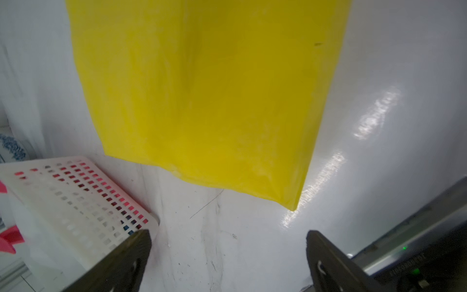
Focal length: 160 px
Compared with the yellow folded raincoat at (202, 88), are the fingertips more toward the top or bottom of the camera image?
Bottom

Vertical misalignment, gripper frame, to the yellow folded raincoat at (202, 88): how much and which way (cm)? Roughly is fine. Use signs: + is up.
+6

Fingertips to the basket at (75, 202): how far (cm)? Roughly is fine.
25

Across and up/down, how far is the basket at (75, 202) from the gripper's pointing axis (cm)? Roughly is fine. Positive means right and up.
(-21, -8)

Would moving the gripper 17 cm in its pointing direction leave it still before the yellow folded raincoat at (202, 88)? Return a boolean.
False

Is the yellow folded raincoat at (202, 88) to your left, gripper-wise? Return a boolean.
True

